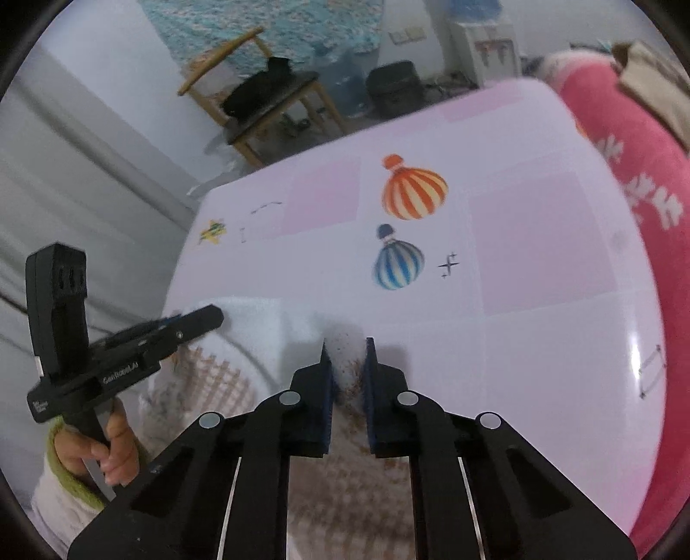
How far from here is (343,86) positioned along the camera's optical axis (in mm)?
1045

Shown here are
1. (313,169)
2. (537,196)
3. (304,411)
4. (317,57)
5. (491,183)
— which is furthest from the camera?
(317,57)

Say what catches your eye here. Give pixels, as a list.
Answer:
- red blanket (647, 181)

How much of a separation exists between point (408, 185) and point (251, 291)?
182 mm

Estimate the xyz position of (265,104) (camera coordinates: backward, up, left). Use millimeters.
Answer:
(-739, 626, 305)

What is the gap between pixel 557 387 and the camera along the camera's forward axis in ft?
0.330

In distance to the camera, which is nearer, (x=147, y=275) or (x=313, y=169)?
(x=313, y=169)

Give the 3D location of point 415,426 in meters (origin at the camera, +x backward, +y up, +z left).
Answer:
(-0.066, -0.041, -0.018)

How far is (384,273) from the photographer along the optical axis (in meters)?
0.196

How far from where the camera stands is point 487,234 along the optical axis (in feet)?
0.535

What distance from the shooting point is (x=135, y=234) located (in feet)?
3.185

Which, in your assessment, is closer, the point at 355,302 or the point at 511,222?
the point at 511,222

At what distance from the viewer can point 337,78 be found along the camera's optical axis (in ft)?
3.349

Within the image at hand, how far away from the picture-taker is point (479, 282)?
0.155 metres

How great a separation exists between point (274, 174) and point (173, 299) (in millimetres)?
236

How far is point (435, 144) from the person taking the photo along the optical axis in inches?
8.60

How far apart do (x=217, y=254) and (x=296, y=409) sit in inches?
11.58

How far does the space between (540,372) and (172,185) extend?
163.1 cm
